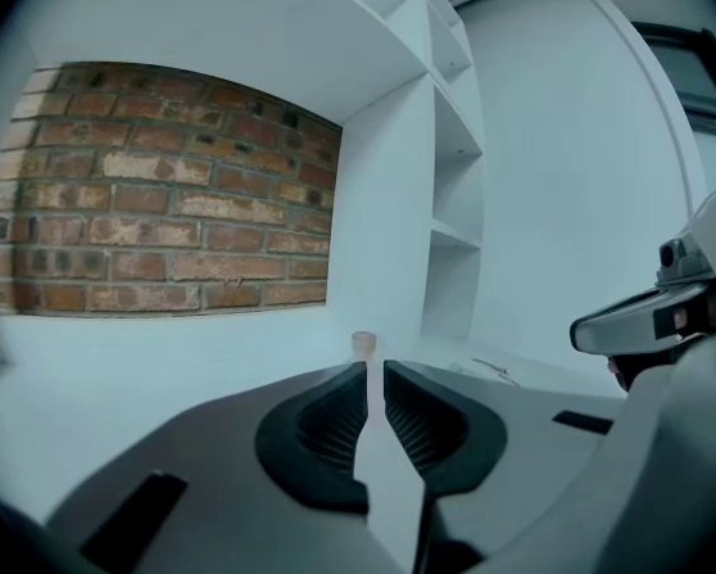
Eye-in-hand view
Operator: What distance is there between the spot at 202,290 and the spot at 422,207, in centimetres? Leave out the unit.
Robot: 41.4
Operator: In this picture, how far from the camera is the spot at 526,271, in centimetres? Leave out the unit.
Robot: 35.6
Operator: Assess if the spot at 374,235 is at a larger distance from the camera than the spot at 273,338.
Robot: no
